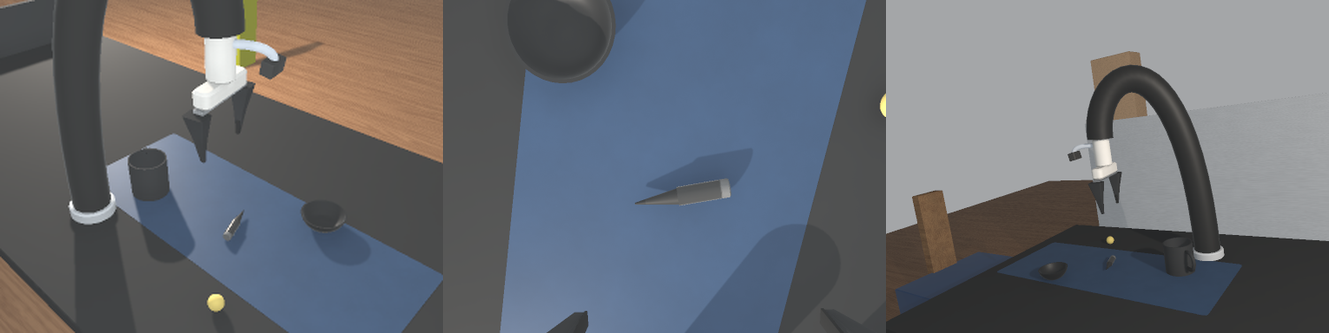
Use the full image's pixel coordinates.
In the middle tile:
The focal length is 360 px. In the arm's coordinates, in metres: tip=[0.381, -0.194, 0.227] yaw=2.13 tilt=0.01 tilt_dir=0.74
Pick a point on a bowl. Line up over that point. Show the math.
Bowl: at (559, 30)
Spot straight below the gripper: (690, 219)
Offset right in the image ≈ -0.106 m
Offset up in the image ≈ 0.164 m
Image right, in the arm's axes = (cos(yaw), sin(yaw)) = (cos(2.13), sin(2.13)) = (-0.531, 0.848)
Image up, in the arm's axes = (-sin(yaw), cos(yaw)) = (-0.848, -0.531)
Move = offset right × image right + offset up × image up = -0.106 × (-0.531, 0.848) + 0.164 × (-0.848, -0.531) = (-0.083, -0.177) m
Target = tip + move = (0.381, -0.194) + (-0.083, -0.177) = (0.298, -0.371) m
Length of the move = √((-0.083)² + (-0.177)²) = 0.195 m
Lined up to begin with (within 0.02 m)? 0.195 ≥ 0.02, so no
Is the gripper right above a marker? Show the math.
Marker: at (692, 193)
Spot straight below the gripper: (690, 219)
Offset right in the image ≈ 0.001 m
Offset up in the image ≈ 0.028 m
Image right, in the arm's axes = (cos(yaw), sin(yaw)) = (cos(2.13), sin(2.13)) = (-0.531, 0.848)
Image up, in the arm's axes = (-sin(yaw), cos(yaw)) = (-0.848, -0.531)
Move = offset right × image right + offset up × image up = 0.001 × (-0.531, 0.848) + 0.028 × (-0.848, -0.531) = (-0.024, -0.014) m
Target = tip + move = (0.381, -0.194) + (-0.024, -0.014) = (0.357, -0.208) m
Length of the move = √((-0.024)² + (-0.014)²) = 0.028 m
Lined up (within 0.02 m)? 0.028 ≥ 0.02, so no
